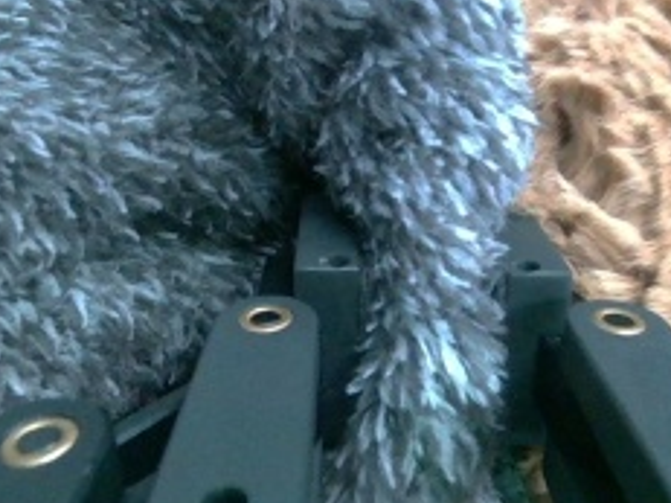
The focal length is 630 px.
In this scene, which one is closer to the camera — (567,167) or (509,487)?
(509,487)

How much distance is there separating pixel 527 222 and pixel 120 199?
2.29 inches

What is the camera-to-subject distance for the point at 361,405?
0.260ft

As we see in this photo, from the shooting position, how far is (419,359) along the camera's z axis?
0.07m

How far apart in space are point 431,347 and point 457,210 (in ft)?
0.06

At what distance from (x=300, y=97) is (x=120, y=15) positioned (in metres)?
0.03

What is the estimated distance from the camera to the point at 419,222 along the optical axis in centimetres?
8.0

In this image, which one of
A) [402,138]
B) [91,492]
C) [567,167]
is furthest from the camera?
[567,167]

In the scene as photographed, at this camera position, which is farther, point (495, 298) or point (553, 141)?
point (553, 141)

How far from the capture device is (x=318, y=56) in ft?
0.29

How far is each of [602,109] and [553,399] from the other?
58 millimetres

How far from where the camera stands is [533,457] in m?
0.08

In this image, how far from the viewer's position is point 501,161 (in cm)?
8.4

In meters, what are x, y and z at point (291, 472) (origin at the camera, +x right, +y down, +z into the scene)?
(-0.004, 0.019, 0.055)

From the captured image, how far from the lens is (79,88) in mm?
90

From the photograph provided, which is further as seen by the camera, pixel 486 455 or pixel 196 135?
pixel 196 135

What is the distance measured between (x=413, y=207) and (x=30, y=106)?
54mm

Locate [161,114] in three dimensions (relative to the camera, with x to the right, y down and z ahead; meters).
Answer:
(-0.025, -0.020, 0.092)

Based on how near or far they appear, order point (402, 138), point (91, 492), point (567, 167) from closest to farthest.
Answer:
point (91, 492) < point (402, 138) < point (567, 167)

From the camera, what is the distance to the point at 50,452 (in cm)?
6.2

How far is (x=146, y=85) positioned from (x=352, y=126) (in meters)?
0.03

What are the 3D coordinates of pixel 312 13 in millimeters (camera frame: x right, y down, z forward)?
(-3, -33, 87)

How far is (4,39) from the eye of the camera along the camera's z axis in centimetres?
9.1
